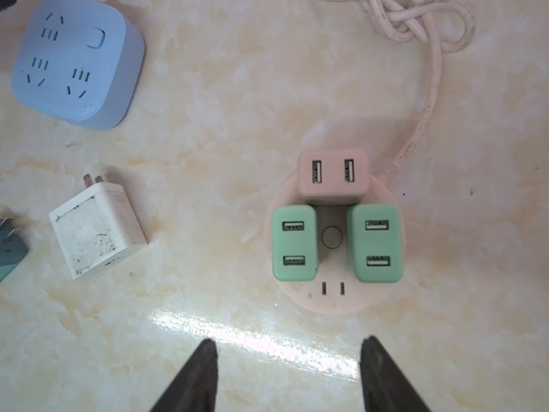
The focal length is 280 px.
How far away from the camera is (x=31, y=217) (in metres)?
0.276

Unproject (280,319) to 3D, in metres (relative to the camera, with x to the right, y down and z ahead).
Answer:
(0.005, 0.086, 0.232)

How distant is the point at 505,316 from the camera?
0.669ft

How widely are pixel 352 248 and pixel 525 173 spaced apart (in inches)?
6.31

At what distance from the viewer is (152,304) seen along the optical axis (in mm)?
251

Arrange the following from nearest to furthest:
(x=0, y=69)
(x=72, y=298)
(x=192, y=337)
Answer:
(x=192, y=337), (x=72, y=298), (x=0, y=69)

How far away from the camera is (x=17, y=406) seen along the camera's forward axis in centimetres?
26.8

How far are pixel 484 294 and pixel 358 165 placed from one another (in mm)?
148

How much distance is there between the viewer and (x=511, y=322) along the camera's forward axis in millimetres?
203

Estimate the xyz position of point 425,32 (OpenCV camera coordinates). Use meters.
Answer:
(0.119, -0.127, 0.212)

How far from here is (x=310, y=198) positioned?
16.4 centimetres

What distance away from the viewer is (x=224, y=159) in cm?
24.7

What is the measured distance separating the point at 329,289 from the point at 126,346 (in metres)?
0.185

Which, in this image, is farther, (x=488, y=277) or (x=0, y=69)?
(x=0, y=69)

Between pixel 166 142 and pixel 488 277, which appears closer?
pixel 488 277

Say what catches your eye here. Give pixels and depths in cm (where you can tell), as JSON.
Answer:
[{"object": "mint green plug", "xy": [294, 241], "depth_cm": 16.0}, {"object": "pink cord", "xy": [408, 8]}, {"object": "pinkish-tan plug", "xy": [334, 172], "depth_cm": 15.7}, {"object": "round pink power strip", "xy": [330, 302], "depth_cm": 19.9}]

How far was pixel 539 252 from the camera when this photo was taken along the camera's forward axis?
202 mm

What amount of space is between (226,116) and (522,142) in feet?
0.783
